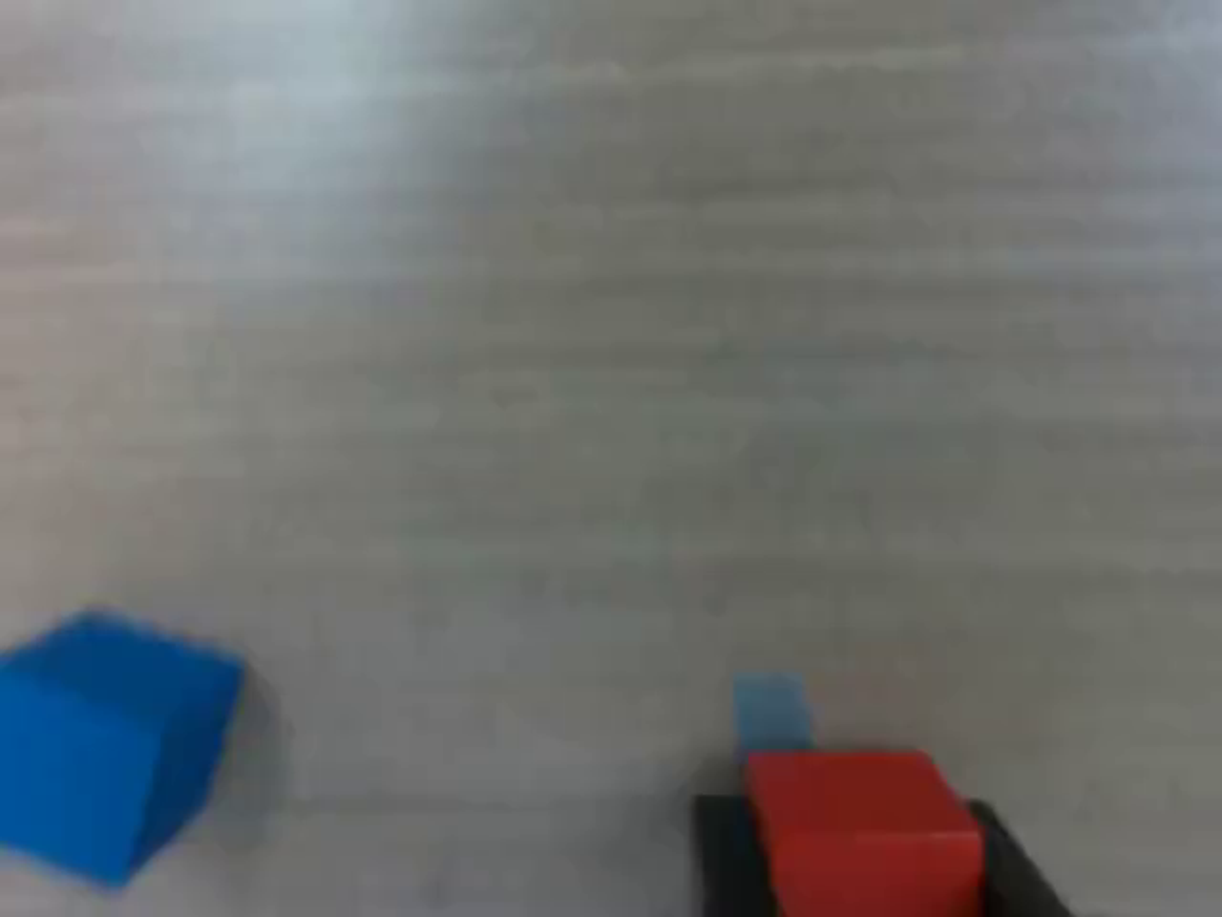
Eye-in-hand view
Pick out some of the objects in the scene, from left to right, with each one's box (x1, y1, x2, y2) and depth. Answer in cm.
- blue cube: [0, 611, 244, 886]; 14.9 cm
- light blue square: [733, 674, 813, 755]; 16.9 cm

